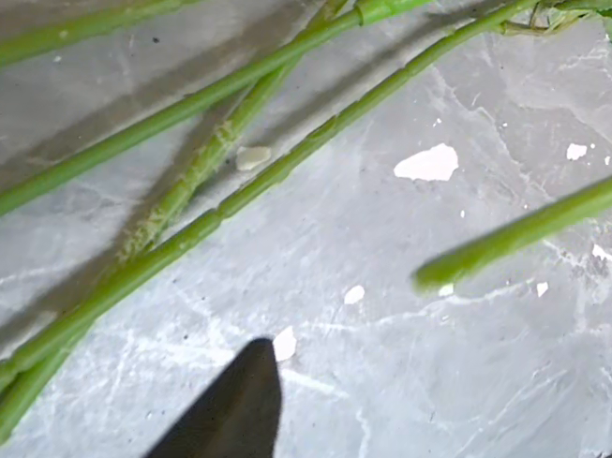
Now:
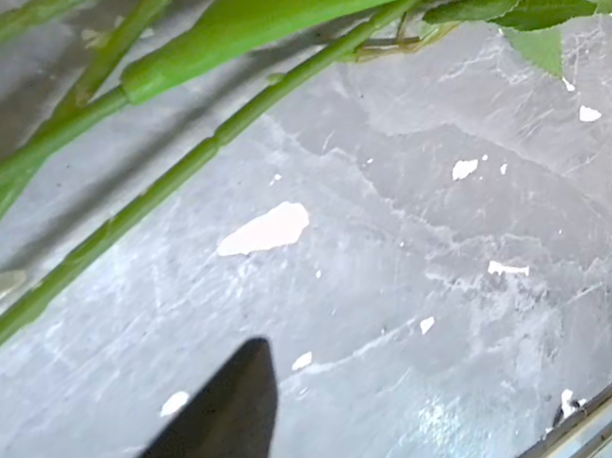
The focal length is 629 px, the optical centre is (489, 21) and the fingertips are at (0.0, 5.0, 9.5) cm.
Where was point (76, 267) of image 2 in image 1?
[303, 153]
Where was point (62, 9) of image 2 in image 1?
out of view
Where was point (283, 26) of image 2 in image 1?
out of view
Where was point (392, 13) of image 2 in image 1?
[528, 0]
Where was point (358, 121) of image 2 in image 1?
[498, 88]
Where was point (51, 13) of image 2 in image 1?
out of view
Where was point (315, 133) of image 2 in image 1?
[467, 90]
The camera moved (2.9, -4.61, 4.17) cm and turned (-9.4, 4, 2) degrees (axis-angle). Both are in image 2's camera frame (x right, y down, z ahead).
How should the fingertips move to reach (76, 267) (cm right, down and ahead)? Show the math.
In image 1: (303, 153)
Lens distortion: small
Without the rotation = (303, 153) rotated by (9.4, -4, -2) degrees = (262, 57)
Parallax in y = 57 - 267 = -210 px
Pixels from centre = 57 - 21 = 36 px
Depth = (focal length * move down - pixels from centre * move ahead) / parallax = (629 * (-4.61) - 36 * 4.17) / (-210) = (-2899.69 - 150.12) / (-210) = -3049.81 / (-210) = 14.5 cm
Right of the camera: about -9.6 cm
Down from the camera: about 5.3 cm
From the fingertips = (right, down, depth) - fingertips = (-9.6, 5.3, 14.5) - (0.0, 5.0, 9.5) = (-9.6, 0.3, 5.0) cm
Between the fingers? no
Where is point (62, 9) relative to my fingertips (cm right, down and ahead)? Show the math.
In image 1: out of view, so can't triangulate
Depth: about 13.6 cm
Right of the camera = (x - centre x) * depth / focal length = (62 - 489) * 13.6 / 629 = -9.2 cm
Down from the camera = (y - centre y) * depth / focal length = (9 - 21) * 13.6 / 629 = -0.3 cm
From the fingertips = (right, down, depth) - fingertips = (-9.2, -0.3, 13.6) - (0.0, 5.0, 9.5) = (-9.2, -5.3, 4.1) cm
Between the fingers? no
